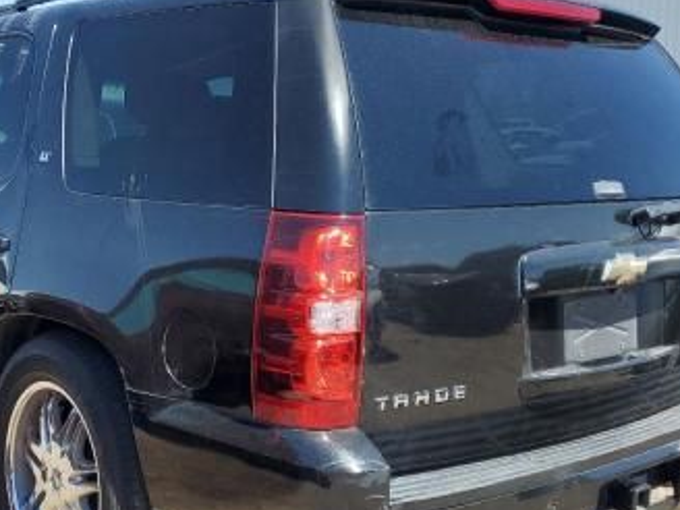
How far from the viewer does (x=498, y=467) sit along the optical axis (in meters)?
2.59

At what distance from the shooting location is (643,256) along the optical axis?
9.47 ft

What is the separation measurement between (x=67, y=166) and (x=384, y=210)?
44.5 inches

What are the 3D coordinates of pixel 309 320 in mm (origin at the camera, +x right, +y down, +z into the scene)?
(-70, 149, 2356)

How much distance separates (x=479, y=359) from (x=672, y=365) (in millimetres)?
823

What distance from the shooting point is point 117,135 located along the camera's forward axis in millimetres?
2945

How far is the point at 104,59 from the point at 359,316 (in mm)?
1260

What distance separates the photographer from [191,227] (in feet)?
8.47

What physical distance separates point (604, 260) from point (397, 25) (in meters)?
0.82

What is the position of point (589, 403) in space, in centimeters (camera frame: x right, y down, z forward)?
(67, 40, 285)

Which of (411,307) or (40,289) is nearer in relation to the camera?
(411,307)

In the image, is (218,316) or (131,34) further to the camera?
(131,34)

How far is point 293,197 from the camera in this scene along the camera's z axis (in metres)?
2.41

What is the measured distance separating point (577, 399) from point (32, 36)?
2.08 m

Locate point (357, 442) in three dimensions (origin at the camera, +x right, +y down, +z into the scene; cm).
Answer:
(4, 43, 239)

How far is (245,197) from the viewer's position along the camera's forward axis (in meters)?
2.50

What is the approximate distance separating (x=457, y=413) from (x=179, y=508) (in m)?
0.75

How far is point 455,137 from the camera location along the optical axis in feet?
8.59

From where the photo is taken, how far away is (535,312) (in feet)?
8.73

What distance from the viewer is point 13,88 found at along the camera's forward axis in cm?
341
